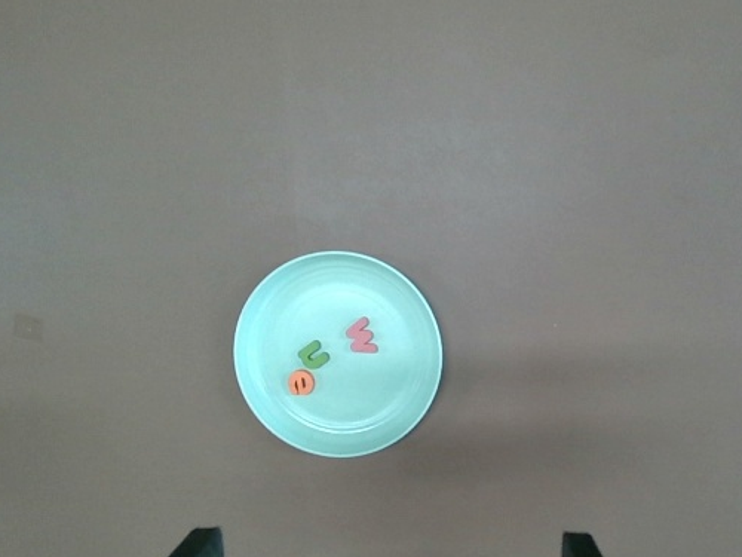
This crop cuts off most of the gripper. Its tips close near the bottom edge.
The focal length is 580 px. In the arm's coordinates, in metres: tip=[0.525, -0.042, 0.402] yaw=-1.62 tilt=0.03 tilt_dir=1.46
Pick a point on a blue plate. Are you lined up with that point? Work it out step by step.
Blue plate: at (337, 340)
Where the gripper would land: (433, 351)
Error right in the picture ≈ -0.094 m
Error up in the picture ≈ 0.009 m
Picture right, in the arm's axes = (cos(yaw), sin(yaw)) = (cos(-1.62), sin(-1.62)) = (-0.049, -0.999)
Picture up, in the arm's axes = (-sin(yaw), cos(yaw)) = (0.999, -0.049)
Move = error right × picture right + error up × picture up = -0.094 × (-0.049, -0.999) + 0.009 × (0.999, -0.049) = (0.014, 0.093) m
Goal = tip + move = (0.525, -0.042) + (0.014, 0.093) = (0.539, 0.051) m
Distance to move = √(0.014² + 0.093²) = 0.094 m
Lined up (within 0.02 m)? 0.094 ≥ 0.02, so no
